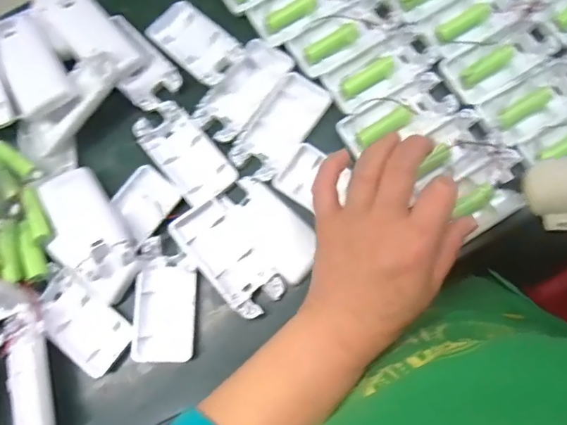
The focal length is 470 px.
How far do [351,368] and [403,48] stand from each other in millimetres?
278

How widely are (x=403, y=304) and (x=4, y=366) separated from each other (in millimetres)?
307

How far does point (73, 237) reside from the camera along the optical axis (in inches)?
14.60

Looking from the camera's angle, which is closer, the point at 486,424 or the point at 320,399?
the point at 486,424

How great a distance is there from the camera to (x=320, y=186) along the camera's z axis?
0.317 m

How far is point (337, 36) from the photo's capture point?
1.366 ft

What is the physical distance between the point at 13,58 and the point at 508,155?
0.411m

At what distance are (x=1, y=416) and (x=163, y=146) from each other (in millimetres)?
247

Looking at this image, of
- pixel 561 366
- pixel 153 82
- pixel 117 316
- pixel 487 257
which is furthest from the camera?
pixel 487 257

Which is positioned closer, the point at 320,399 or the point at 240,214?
the point at 320,399

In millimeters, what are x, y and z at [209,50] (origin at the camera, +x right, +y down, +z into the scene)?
(-65, -143, 416)

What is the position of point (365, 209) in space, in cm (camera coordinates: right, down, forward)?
(5.1, -0.2, 29.4)

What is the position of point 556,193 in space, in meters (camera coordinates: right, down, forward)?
(0.185, -0.013, 0.323)

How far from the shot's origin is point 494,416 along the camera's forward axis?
0.764ft

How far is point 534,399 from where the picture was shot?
9.01 inches

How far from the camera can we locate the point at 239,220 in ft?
1.249

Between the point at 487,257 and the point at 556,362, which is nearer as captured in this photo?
the point at 556,362

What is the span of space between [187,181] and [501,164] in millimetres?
257

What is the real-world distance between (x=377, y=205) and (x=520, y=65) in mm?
235

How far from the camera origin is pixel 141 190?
0.387 metres

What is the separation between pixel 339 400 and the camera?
29.7 cm

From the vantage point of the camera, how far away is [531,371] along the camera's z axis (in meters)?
0.235

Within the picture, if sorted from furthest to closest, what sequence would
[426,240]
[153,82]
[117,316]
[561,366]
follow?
[153,82] > [117,316] > [426,240] > [561,366]
